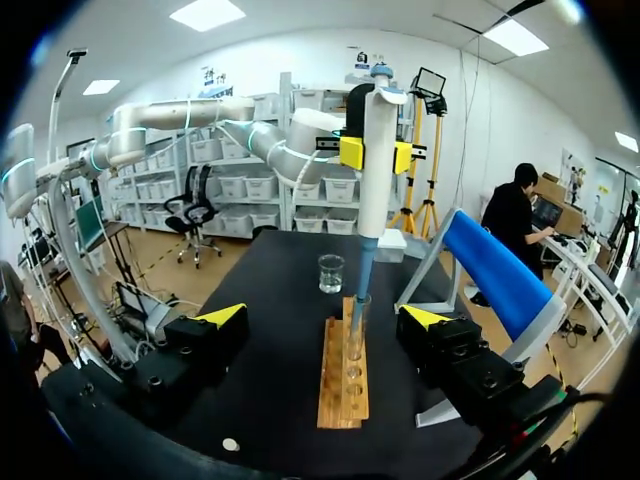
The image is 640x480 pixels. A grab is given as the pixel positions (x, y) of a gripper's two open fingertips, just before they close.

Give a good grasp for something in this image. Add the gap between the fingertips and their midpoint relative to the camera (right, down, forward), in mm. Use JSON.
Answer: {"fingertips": [[315, 270], [346, 272]], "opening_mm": 81, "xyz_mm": [17, 98, 535]}

